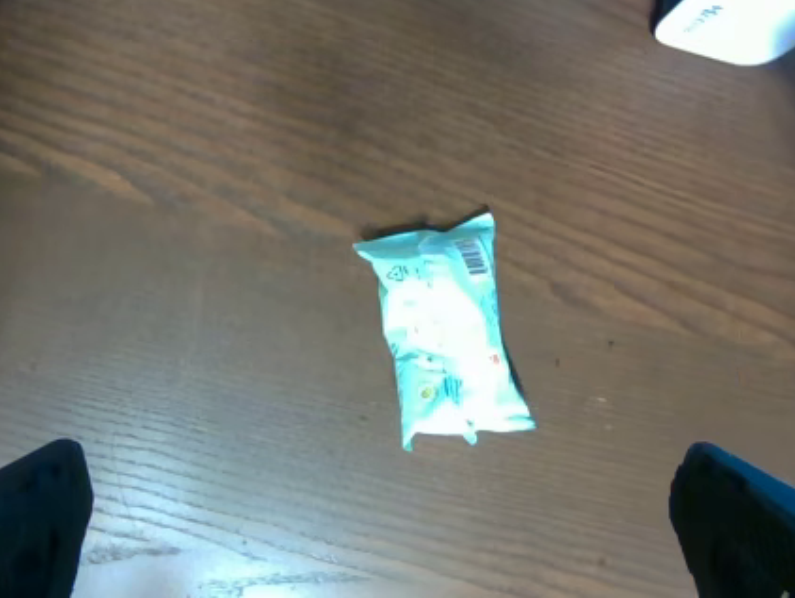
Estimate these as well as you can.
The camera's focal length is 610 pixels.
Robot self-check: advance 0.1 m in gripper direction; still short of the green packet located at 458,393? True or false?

true

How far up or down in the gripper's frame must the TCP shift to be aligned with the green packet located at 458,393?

down 0.139 m

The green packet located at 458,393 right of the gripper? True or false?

true

